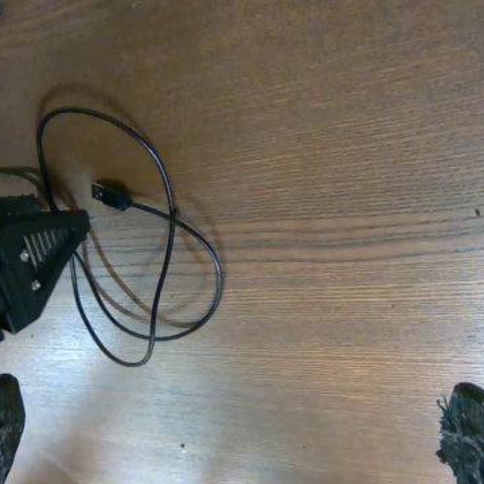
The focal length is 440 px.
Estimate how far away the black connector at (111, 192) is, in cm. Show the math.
Physical size ≈ 3.2 cm
Opposite edges: (92, 183), (132, 203)
Apparent size = √((132 - 92)² + (203 - 183)²) = 45 px
Depth = focal length × physical size / apparent size = 440 × 3.2 / 45 = 31.3 cm
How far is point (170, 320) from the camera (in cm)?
33.3
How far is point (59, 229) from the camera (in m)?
0.278
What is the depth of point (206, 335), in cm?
32.7
